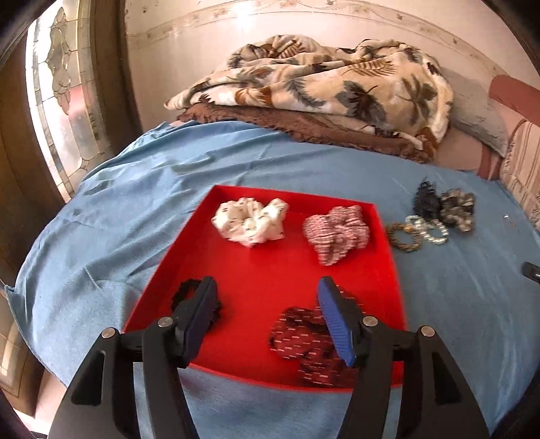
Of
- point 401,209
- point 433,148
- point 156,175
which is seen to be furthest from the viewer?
point 433,148

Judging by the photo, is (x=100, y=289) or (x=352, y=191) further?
(x=352, y=191)

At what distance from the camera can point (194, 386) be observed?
0.126 metres

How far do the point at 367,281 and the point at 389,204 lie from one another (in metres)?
0.185

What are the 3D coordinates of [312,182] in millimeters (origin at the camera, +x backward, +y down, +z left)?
(-371, -81, -80)

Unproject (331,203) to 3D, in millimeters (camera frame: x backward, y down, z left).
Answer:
(-279, -31, -87)

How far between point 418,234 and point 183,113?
33.59 inches

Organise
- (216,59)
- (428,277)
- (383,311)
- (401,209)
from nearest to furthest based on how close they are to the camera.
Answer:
(383,311)
(428,277)
(401,209)
(216,59)

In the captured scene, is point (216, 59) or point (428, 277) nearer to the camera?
point (428, 277)

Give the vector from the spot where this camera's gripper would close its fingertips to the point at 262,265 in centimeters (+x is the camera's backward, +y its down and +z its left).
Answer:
(-9.7, 0.9, 0.6)

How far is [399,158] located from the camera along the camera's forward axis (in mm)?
488

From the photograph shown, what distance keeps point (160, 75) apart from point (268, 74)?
0.712 m

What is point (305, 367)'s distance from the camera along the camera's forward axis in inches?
5.05

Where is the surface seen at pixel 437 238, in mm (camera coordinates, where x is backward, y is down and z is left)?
(-256, 20, -276)

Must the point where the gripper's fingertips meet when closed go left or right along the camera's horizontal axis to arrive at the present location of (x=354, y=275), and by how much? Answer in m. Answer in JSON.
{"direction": "right", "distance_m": 0.098}

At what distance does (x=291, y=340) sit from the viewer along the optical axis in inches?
5.69

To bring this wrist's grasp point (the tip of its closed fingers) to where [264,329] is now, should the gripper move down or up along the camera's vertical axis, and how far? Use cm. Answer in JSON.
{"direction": "down", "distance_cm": 5.9}

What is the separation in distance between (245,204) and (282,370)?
7.78 inches

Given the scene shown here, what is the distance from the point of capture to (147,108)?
90.1 centimetres

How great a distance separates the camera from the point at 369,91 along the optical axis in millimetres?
406

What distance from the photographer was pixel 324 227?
0.749ft

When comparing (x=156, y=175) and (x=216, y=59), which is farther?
(x=216, y=59)

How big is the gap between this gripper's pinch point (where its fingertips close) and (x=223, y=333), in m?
0.084

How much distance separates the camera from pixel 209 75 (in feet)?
2.040

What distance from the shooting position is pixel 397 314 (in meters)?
0.150

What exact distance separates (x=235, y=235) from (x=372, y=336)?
20.1 cm

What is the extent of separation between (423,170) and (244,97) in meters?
0.535
